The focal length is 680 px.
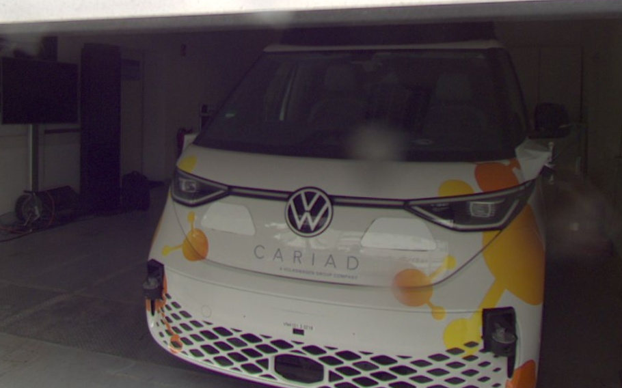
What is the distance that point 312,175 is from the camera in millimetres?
3109

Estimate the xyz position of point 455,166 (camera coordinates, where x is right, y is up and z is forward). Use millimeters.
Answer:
(605, 125, 3074)

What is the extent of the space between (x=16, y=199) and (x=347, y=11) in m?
6.90

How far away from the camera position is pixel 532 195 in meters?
3.15

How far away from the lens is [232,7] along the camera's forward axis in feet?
5.65

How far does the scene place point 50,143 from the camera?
7.84 meters

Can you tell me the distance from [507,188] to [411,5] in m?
1.71

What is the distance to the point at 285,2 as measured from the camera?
1.66 metres

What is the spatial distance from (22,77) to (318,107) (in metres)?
3.57

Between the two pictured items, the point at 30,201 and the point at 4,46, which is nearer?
the point at 4,46

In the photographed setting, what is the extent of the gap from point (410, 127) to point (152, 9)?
6.08ft

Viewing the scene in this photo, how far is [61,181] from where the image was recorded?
26.8ft

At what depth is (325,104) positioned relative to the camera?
5.13 metres

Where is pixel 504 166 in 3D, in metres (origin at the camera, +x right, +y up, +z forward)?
(0.81, 0.13, 3.09)

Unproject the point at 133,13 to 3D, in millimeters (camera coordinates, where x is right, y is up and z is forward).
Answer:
(-485, 481, 1790)

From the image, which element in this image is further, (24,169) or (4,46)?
(24,169)

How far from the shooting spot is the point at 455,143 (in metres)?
3.31

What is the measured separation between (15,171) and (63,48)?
6271mm

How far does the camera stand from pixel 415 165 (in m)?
3.08

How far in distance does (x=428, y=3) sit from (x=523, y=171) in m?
1.83
